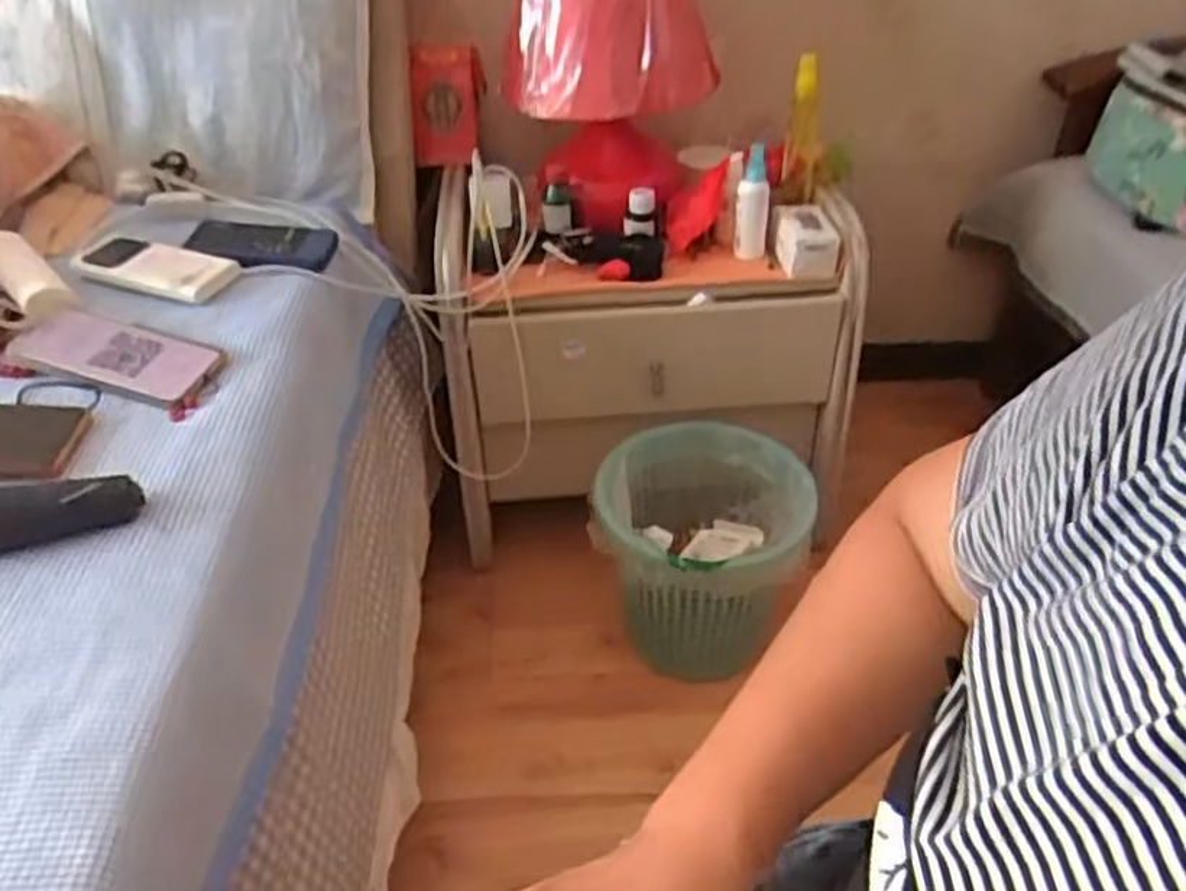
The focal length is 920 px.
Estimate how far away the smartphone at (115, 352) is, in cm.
76.7
